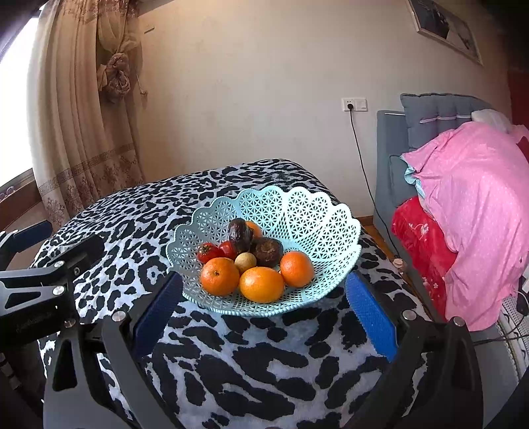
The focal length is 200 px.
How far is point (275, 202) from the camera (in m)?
0.31
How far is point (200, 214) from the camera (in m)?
0.28
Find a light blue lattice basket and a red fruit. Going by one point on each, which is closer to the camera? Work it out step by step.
Light blue lattice basket: at (304, 219), depth ≈ 28.6 cm
Red fruit: at (208, 250), depth ≈ 22.8 cm
Comparison: 22.8 < 28.6
Closer to the camera: red fruit
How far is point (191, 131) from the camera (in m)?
1.19
